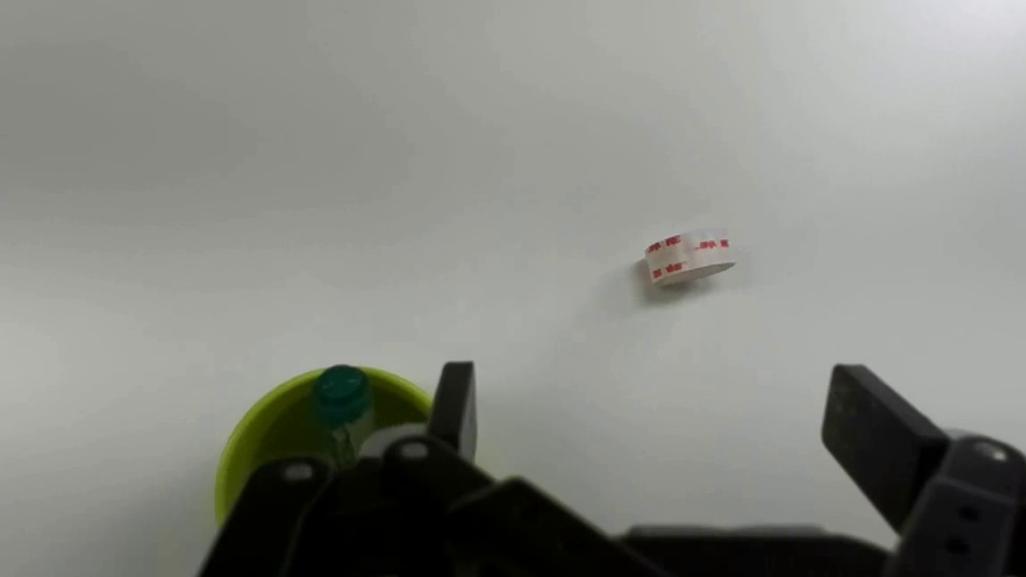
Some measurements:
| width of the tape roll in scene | 24 mm |
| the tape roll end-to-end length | 41 mm |
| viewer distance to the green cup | 276 mm |
